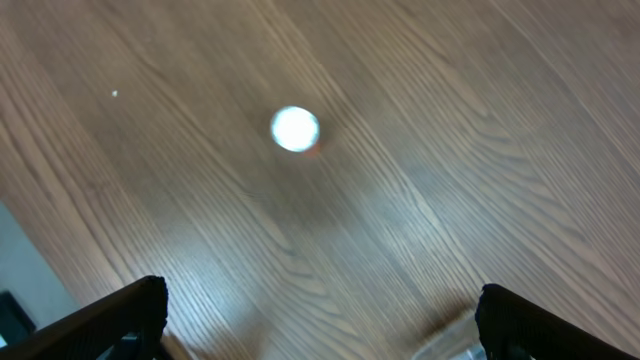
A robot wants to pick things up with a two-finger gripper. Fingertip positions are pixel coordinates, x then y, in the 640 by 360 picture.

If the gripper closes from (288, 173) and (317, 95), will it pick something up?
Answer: Yes

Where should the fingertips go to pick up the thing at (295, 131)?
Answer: [[275, 151], [322, 113]]

